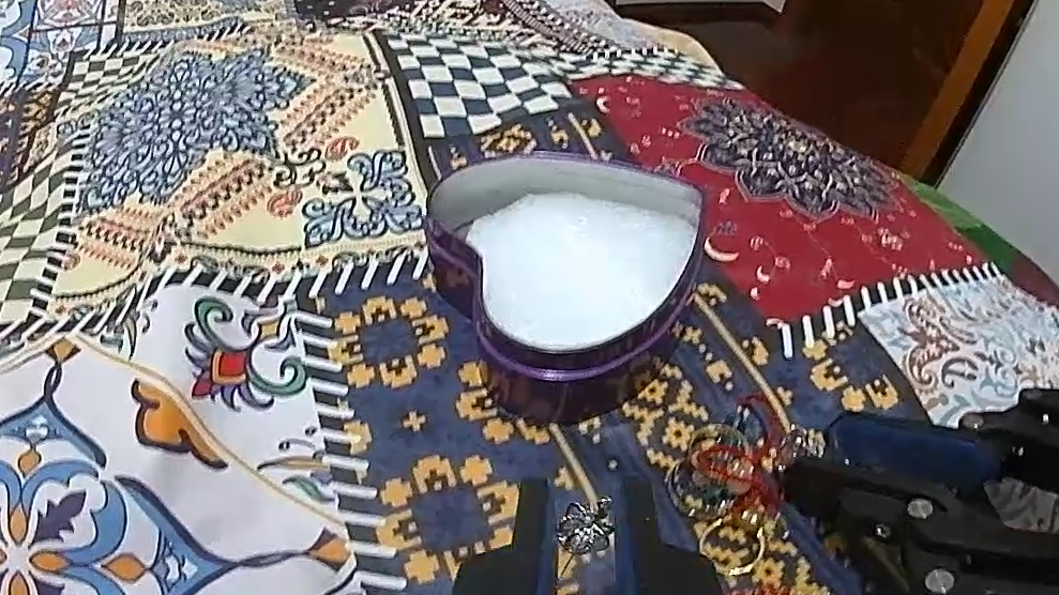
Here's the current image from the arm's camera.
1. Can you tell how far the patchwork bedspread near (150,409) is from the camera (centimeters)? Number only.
16.3
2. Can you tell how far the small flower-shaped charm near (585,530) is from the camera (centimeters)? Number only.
18.2
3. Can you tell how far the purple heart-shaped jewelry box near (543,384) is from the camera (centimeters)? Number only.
19.4
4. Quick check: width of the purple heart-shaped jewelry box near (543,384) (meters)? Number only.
0.086
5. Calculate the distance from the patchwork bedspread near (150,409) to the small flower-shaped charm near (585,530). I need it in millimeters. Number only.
134
